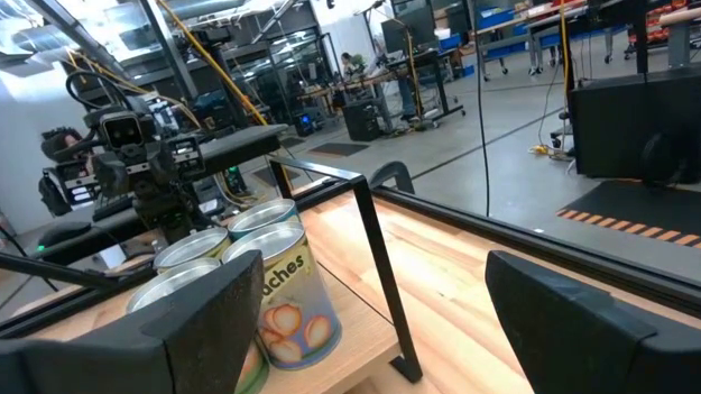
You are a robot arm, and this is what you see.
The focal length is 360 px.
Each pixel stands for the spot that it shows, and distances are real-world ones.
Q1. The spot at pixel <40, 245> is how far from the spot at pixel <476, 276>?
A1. 1000 millimetres

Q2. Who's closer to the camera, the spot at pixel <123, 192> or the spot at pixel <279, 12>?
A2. the spot at pixel <123, 192>

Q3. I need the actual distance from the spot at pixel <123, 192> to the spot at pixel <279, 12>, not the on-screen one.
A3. 5143 millimetres

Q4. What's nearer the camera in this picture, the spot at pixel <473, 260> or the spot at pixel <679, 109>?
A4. the spot at pixel <473, 260>

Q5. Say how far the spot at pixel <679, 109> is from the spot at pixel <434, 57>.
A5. 2902 millimetres

